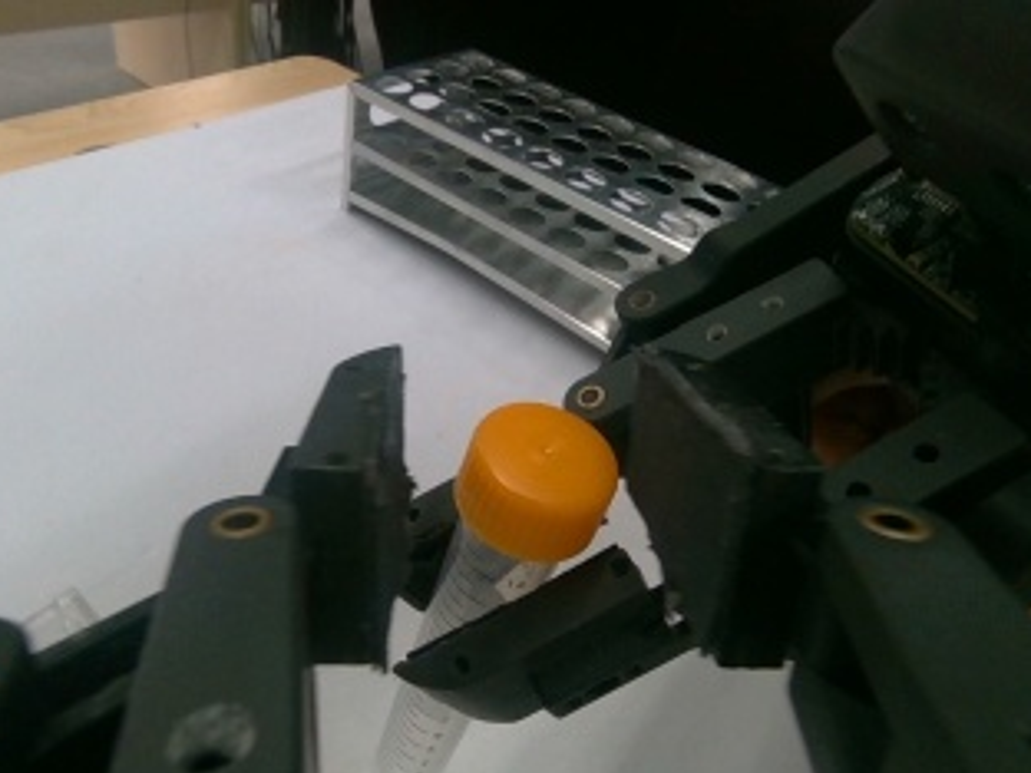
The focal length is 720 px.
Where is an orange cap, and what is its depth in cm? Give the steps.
Pixel: (536, 480)
Edges: (504, 553), (565, 414)
Size in the image = sqrt((565 - 504)^2 + (553 - 414)^2) = 152 px
Real size ≈ 2.2 cm
Depth = focal length * real size / size in the image = 720 * 2.2 / 152 = 10.4 cm
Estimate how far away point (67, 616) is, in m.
0.21
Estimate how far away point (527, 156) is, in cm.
32.8
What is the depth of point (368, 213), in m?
0.41
